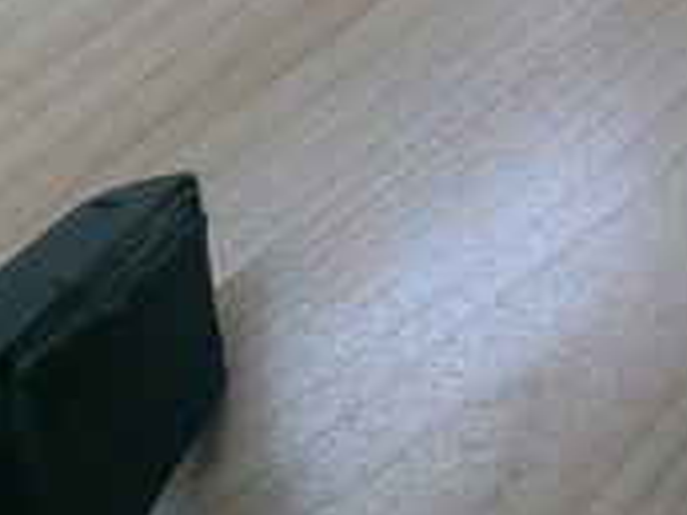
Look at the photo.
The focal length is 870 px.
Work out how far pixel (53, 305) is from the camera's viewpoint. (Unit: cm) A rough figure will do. Approximately 7 cm.
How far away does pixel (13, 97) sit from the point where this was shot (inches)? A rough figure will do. It's 5 in away.
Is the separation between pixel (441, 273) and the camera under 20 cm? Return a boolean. True
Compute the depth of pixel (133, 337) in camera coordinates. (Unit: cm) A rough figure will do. It's about 8 cm away.
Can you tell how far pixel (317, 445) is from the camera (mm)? 101 mm.
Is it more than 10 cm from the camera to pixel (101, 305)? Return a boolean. False
